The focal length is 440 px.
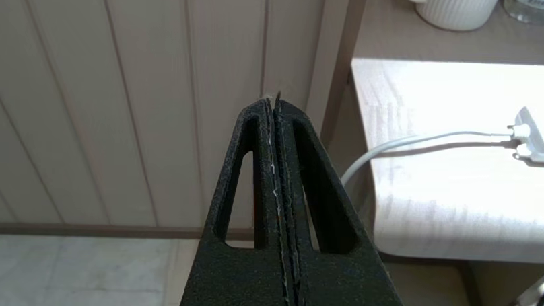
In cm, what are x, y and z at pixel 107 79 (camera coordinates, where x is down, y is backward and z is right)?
(-14.1, -83.4, -31.4)

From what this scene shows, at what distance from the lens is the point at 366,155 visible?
449 millimetres

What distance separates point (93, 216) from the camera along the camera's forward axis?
1206mm

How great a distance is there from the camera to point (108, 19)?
731 mm

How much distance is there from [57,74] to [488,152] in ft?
2.40

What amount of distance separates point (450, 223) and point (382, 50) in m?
0.24

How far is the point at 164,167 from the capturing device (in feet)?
3.43

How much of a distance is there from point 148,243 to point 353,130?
0.91 m

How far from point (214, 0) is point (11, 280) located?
95.4cm

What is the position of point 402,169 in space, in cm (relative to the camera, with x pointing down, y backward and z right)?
(1.5, -44.8, 12.7)

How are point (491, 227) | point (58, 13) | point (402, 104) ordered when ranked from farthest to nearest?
point (58, 13), point (402, 104), point (491, 227)

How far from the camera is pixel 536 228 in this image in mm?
430

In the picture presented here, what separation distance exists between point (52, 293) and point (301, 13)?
0.95 metres

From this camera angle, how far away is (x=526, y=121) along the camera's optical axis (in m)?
0.47

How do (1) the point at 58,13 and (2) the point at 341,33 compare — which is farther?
(1) the point at 58,13

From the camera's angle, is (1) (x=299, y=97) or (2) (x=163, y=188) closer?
(1) (x=299, y=97)

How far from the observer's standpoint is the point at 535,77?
1.817 feet

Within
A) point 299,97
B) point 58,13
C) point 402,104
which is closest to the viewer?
point 402,104

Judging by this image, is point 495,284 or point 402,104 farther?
point 495,284

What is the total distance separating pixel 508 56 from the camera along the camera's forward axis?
581 mm

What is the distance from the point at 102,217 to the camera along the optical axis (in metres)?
1.21

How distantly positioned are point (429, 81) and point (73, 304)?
102.4cm

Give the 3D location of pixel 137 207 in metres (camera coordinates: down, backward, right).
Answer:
(0.145, -1.176, -0.354)
